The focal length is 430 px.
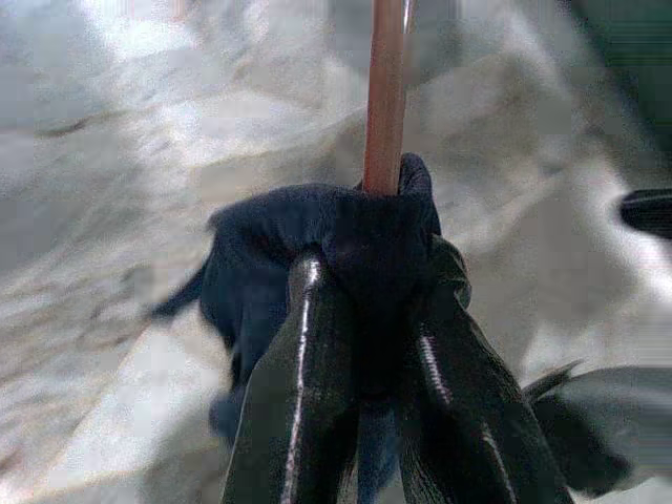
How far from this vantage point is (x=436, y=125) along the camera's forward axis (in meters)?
0.90

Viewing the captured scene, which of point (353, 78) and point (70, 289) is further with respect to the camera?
point (353, 78)

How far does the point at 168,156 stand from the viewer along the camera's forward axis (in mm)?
808

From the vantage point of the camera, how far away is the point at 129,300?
70.2 centimetres

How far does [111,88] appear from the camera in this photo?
2.780 ft

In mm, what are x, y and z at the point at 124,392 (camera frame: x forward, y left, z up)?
(655, 335, -217)

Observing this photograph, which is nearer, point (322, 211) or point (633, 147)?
point (322, 211)

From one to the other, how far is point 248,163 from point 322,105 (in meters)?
0.20

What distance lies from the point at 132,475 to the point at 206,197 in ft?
1.52

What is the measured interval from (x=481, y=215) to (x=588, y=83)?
458 millimetres

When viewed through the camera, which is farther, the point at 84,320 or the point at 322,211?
the point at 84,320

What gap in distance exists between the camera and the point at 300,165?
2.729 feet

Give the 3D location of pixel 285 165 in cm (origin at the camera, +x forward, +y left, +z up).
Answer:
(82.7, 10.7, 16.9)

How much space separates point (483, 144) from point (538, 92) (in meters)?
0.21

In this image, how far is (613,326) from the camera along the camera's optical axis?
0.83m

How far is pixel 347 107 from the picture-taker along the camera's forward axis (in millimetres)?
885

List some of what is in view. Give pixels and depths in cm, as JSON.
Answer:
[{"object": "navy cloth", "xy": [316, 232], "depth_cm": 8.2}]

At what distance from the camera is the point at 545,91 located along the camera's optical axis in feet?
3.16
